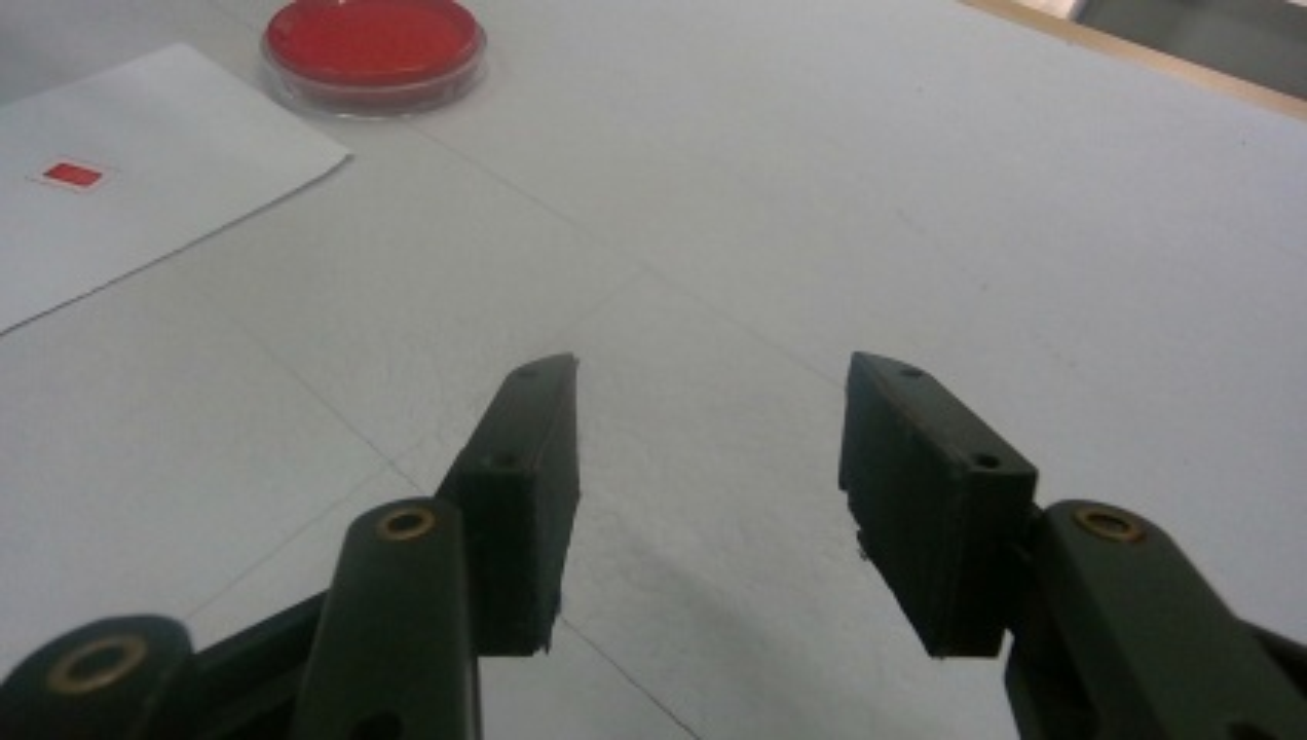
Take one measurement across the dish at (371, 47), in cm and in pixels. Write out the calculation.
True size ≈ 7.3 cm
Edges: (266, 57), (479, 57)
Size in pixels = 479 − 266 = 213 px
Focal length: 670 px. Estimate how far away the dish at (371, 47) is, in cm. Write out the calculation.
Depth = focal length × true size ÷ size in pixels = 670 × 7.3 ÷ 213 = 23.0 cm
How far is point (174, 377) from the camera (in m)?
0.159
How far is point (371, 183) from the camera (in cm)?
21.3
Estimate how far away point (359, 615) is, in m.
0.055
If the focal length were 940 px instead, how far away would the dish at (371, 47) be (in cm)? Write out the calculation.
Depth = focal length × true size ÷ size in pixels = 940 × 7.3 ÷ 213 = 32.2 cm
